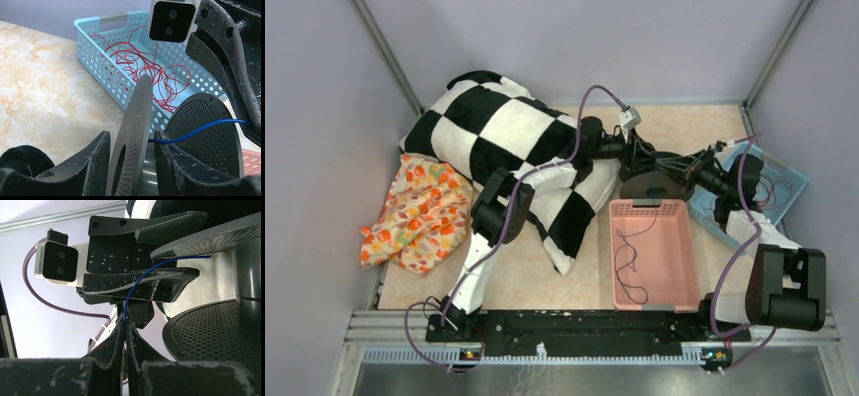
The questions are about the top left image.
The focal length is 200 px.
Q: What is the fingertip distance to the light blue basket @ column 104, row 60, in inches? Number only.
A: 9.4
